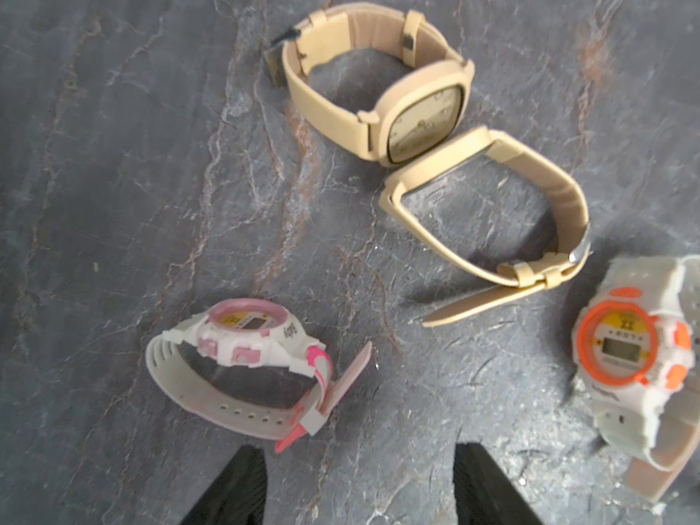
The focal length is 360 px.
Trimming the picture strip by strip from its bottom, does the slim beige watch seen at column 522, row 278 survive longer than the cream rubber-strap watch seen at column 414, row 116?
no
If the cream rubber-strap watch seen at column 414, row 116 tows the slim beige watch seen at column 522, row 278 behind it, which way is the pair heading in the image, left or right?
left
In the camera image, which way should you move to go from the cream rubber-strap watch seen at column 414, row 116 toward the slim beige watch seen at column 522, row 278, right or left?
right
